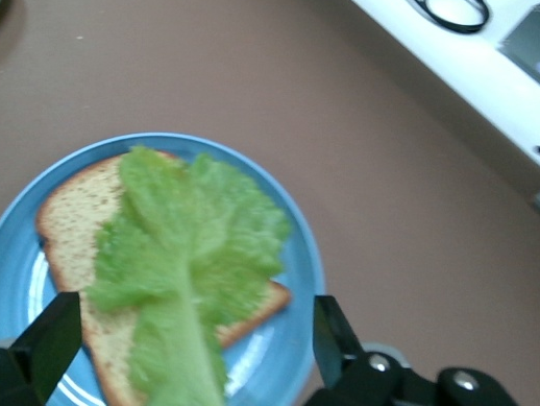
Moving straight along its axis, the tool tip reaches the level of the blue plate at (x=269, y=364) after 6 centimetres.
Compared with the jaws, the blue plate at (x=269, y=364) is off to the right.
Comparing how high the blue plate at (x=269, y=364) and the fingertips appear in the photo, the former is lower.
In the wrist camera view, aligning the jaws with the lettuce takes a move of 1 centimetre to the left and 0 centimetres up.
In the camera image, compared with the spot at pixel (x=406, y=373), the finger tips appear higher.
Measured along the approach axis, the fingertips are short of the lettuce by 6 centimetres.
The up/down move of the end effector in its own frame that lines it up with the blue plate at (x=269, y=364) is 7 centimetres down.
